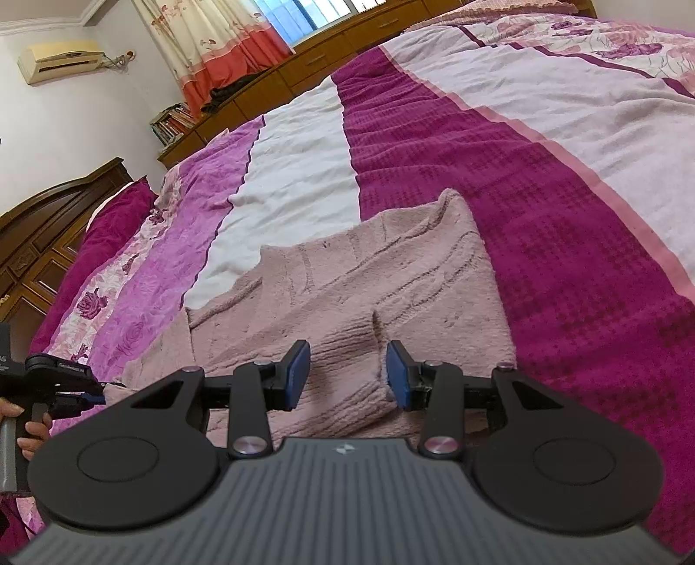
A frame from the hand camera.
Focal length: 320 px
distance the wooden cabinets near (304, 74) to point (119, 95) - 163.1 cm
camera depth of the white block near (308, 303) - white block not visible
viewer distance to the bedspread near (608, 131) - 19.2 cm
